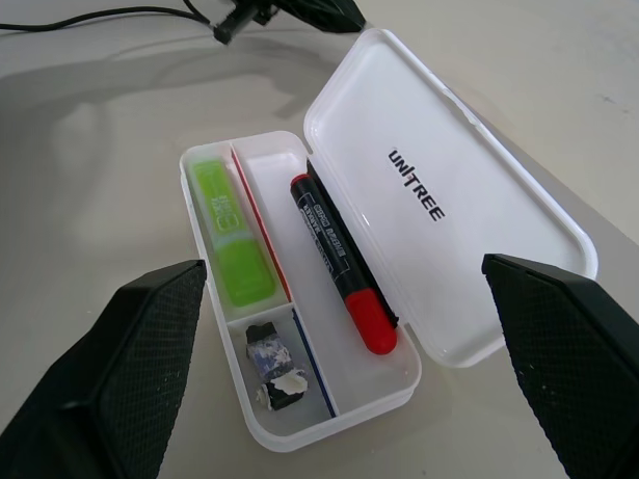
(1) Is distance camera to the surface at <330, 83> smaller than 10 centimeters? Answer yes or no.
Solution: no
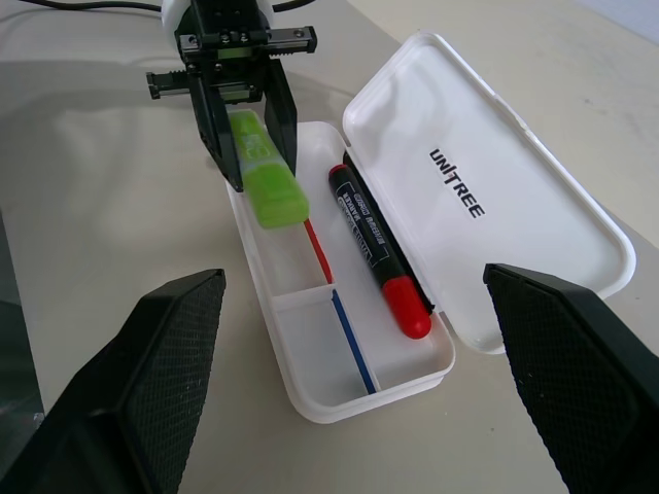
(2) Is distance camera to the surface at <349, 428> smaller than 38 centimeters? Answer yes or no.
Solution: yes
